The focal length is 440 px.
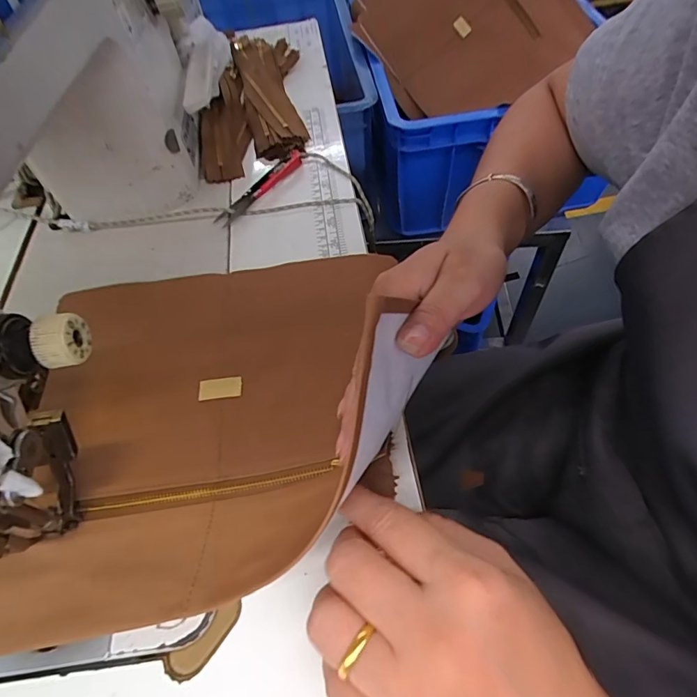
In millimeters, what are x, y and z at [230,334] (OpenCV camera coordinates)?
(-84, -10, 314)

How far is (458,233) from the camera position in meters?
0.28

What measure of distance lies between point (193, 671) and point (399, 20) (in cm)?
88.0

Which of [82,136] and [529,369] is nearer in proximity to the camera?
[82,136]

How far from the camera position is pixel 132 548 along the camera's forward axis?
0.24 m

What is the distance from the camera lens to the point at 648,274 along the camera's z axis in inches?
10.00

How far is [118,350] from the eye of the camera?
308 millimetres

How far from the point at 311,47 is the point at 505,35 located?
26.6 cm

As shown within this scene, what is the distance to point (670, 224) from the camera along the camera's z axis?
0.24 metres

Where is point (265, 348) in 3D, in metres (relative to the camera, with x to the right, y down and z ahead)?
(-0.057, 0.000, 0.306)

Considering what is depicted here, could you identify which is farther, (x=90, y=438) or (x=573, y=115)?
(x=573, y=115)

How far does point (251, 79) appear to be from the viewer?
47.3 centimetres

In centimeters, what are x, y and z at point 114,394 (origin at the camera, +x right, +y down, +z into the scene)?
(-15.3, 3.0, 29.1)

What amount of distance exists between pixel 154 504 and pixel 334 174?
30.7 cm

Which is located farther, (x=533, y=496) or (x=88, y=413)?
(x=533, y=496)

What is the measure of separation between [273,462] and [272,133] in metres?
0.32

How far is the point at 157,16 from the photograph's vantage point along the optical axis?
0.36 meters

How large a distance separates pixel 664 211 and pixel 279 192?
0.931 ft

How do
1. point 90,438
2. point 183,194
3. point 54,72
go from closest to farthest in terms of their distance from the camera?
point 54,72 < point 90,438 < point 183,194

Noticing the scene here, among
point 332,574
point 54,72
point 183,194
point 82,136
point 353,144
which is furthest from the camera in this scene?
point 353,144

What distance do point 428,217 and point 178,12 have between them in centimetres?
43.1

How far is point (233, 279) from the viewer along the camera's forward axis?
34.6 cm

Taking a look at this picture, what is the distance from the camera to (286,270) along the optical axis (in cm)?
34.4
